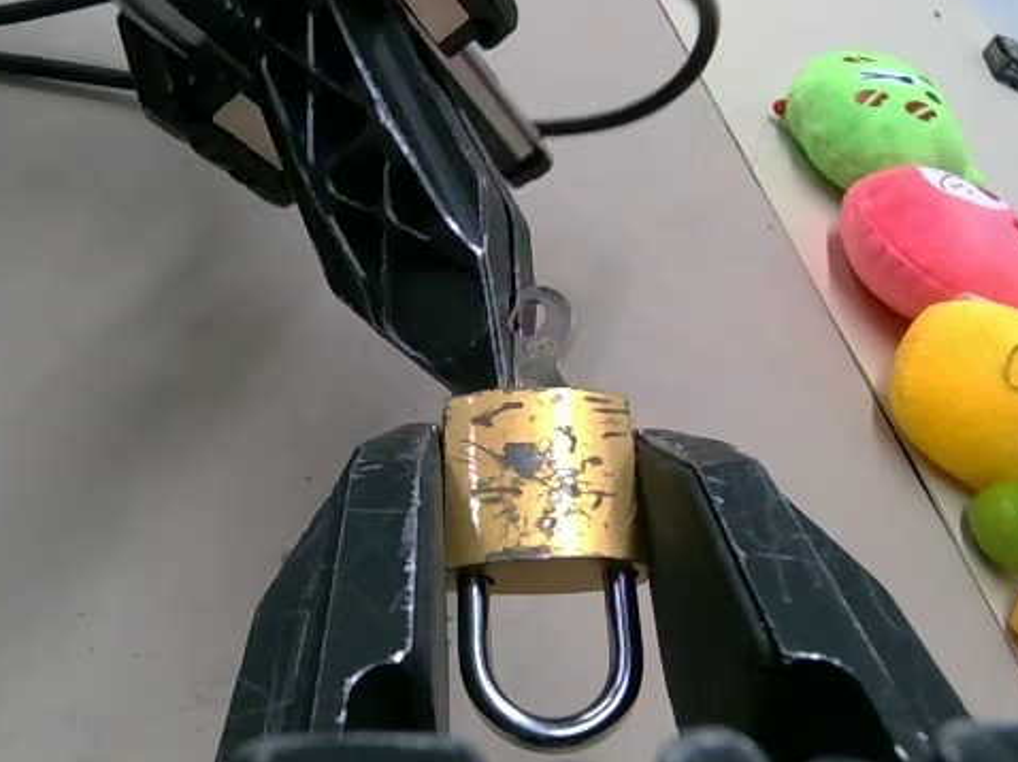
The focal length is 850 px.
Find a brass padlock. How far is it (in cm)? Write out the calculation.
Position in the image: (539, 462)
Opposite edges: (537, 390), (548, 750)
Span in pixels = √((548 - 537)² + (750 - 390)²) = 360 px
Actual span ≈ 3.9 cm
Distance from the camera = focal length · actual span / span in pixels = 850 · 3.9 / 360 = 9.2 cm
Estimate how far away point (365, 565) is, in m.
0.070
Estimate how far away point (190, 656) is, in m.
0.167
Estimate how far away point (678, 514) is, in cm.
8.6
